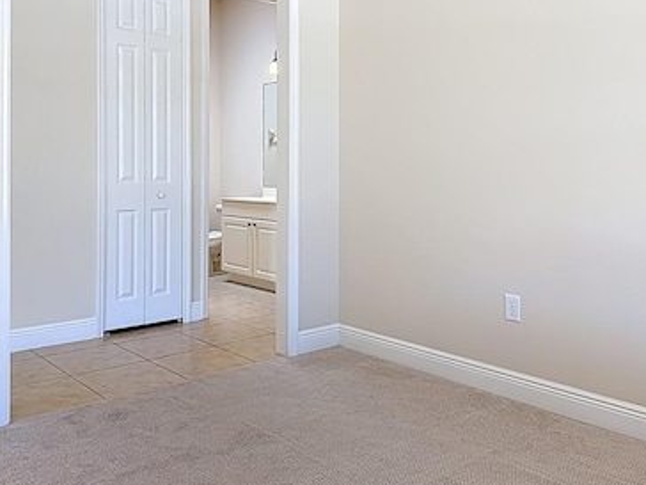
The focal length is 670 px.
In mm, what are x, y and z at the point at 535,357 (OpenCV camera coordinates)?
(954, 510, 3070)

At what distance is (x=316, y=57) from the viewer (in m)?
3.82

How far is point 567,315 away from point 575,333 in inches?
3.2

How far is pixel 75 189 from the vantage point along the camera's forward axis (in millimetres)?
4211

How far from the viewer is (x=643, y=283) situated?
104 inches

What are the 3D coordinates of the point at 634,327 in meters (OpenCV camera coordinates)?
(1.24, 0.33, 2.70)

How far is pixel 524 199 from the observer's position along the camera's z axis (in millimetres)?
3036

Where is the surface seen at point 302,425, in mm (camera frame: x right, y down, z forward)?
(-83, 744, 2852)

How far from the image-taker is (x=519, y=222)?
10.1ft

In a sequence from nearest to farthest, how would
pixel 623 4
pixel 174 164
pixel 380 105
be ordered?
1. pixel 623 4
2. pixel 380 105
3. pixel 174 164

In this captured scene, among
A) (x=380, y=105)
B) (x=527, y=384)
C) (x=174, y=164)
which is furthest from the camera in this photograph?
(x=174, y=164)

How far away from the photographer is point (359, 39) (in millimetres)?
3786

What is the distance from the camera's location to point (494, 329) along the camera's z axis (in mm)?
3233

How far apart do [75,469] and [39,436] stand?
39 cm

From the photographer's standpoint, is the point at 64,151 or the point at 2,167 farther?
the point at 64,151

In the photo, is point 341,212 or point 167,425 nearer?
point 167,425

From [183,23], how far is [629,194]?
10.6 ft

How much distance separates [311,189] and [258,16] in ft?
12.5

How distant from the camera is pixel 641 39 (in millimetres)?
2554

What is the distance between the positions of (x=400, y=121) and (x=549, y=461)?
1852 mm

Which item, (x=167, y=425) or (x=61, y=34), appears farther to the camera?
(x=61, y=34)

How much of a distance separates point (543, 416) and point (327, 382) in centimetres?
103

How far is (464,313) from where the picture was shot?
11.1ft
